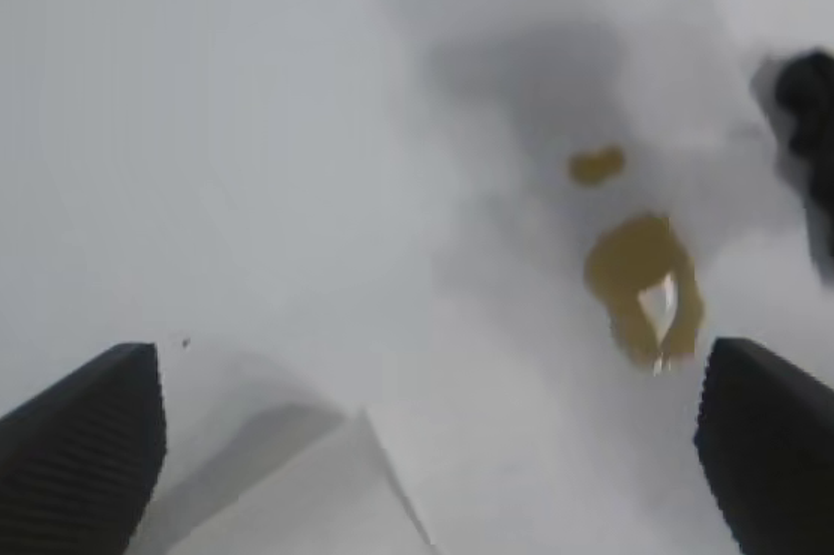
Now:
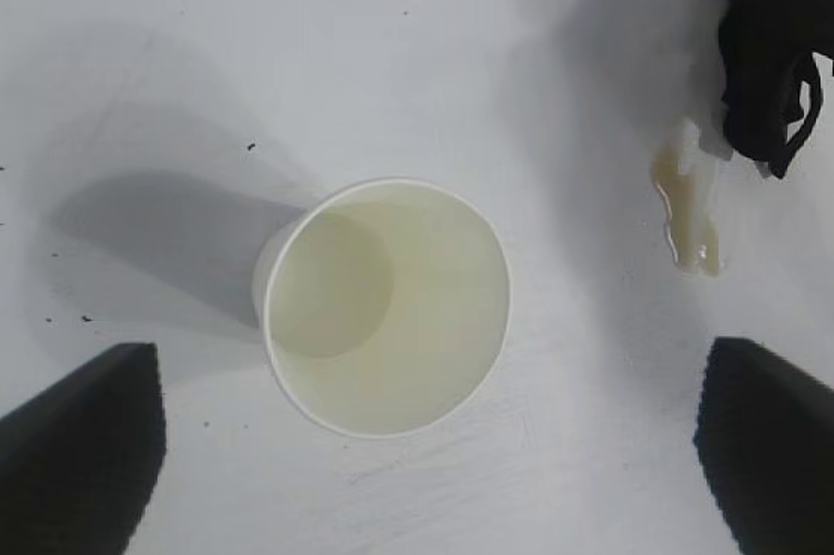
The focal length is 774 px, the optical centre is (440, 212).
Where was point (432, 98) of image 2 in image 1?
[353, 262]
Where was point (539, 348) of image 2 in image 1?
[502, 482]
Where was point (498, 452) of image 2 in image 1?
out of view
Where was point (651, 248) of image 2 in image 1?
[603, 357]
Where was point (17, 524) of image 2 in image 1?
on the gripper
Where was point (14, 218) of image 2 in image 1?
out of view
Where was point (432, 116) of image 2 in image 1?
[356, 279]
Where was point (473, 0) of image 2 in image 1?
[378, 162]
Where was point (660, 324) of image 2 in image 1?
[627, 432]
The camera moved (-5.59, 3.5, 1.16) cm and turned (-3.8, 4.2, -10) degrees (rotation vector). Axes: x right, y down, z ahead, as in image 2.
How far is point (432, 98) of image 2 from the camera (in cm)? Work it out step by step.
In image 1: (353, 262)
Lens distortion: small
With the camera's turn undone = (353, 262) rotated by (3.8, -4.2, 10) degrees = (292, 190)
Shift in x = 292 − 432 = -140 px
Pixels from centre = 292 − 440 = -148 px
Depth = (focal length × move right − pixels from centre × move ahead) / shift = (774 × (-5.59) − (-148) × 1.16) / (-140) = (-4326.66 − (-171.68)) / (-140) = -4154.98 / (-140) = 29.7 cm
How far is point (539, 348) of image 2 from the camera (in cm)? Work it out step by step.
In image 1: (502, 482)
Lens distortion: small
With the camera's turn undone = (502, 482) rotated by (3.8, -4.2, 10) degrees = (402, 427)
Shift in x = 402 − 539 = -137 px
Pixels from centre = 402 − 440 = -38 px
Depth = (focal length × move right − pixels from centre × move ahead) / shift = (774 × (-5.59) − (-38) × 1.16) / (-137) = (-4326.66 − (-44.08)) / (-137) = -4282.58 / (-137) = 31.3 cm
